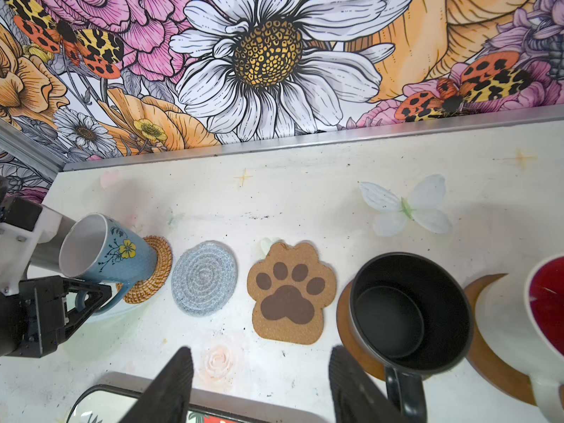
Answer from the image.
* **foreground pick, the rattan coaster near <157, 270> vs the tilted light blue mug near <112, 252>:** the tilted light blue mug
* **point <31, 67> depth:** 0.376 m
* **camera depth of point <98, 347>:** 0.330 m
